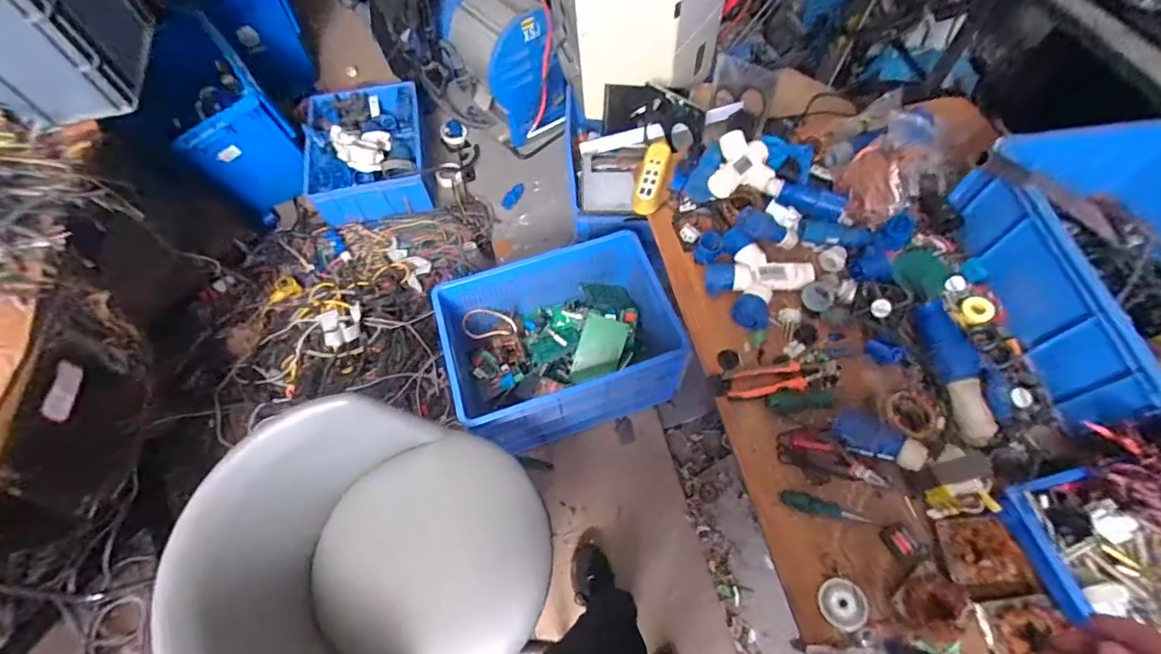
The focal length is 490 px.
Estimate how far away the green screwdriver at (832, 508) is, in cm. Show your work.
Opposite edges: (780, 492), (872, 523)
Actual size parallel to the image plane ~ 15.2 cm
Size in pixels = sqrt((872 - 780)**2 + (523 - 492)**2) = 97 px
Distance from the camera = focal length * actual size / size in pixels = 490 * 15.2 / 97 = 76.8 cm
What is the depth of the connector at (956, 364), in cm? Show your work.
Opposite edges: (931, 301), (989, 443)
Actual size parallel to the image plane ~ 25.3 cm
Size in pixels = sqrt((989 - 931)**2 + (443 - 301)**2) = 153 px
Distance from the camera = focal length * actual size / size in pixels = 490 * 25.3 / 153 = 81.0 cm
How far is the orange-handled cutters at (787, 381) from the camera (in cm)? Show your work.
Opposite edges: (720, 390), (840, 369)
Actual size parallel to the image plane ~ 21.5 cm
Size in pixels = sqrt((840 - 720)**2 + (390 - 369)**2) = 122 px
Distance from the camera = focal length * actual size / size in pixels = 490 * 21.5 / 122 = 86.4 cm
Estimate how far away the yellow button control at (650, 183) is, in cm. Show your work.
Opposite edges: (661, 140), (643, 216)
Actual size parallel to the image plane ~ 16.9 cm
Size in pixels = sqrt((661 - 643)**2 + (216 - 140)**2) = 78 px
Distance from the camera = focal length * actual size / size in pixels = 490 * 16.9 / 78 = 106.2 cm
